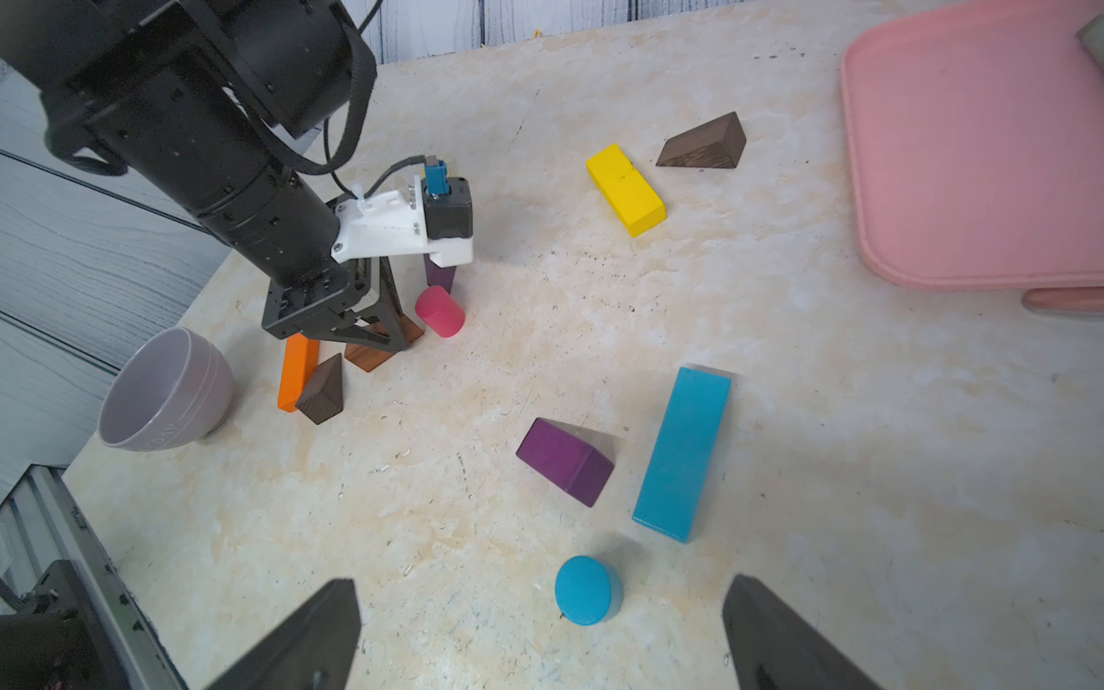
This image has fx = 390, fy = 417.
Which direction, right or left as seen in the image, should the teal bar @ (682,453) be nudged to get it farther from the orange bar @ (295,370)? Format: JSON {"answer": "right"}
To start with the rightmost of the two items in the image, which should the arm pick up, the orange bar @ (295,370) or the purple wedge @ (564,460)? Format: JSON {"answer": "the purple wedge"}
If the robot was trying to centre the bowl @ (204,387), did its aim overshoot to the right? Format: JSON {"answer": "yes"}
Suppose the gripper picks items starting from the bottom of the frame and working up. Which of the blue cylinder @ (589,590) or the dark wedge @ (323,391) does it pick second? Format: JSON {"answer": "the dark wedge"}
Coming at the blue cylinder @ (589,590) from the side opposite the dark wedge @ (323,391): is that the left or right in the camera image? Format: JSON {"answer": "right"}
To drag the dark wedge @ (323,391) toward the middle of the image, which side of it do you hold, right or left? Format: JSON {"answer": "right"}
